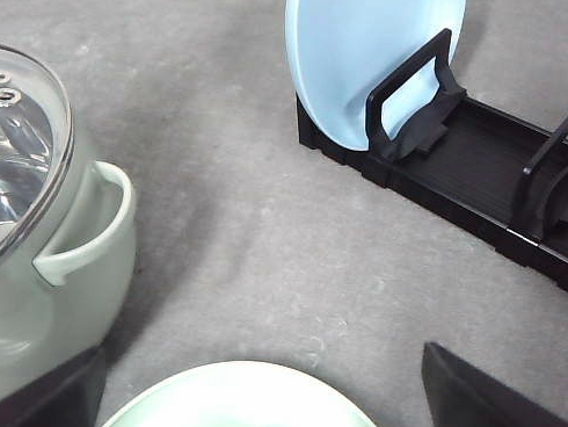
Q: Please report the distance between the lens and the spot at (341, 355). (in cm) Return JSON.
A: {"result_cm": 34.6}
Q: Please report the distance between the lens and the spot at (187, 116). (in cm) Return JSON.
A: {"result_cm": 50.8}
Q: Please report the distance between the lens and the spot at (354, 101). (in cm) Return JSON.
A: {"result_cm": 42.7}
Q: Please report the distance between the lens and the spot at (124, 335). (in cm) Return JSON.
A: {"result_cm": 36.4}
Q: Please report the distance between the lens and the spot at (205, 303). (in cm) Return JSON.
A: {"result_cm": 37.7}
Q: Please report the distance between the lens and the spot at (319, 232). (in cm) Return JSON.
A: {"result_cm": 40.9}
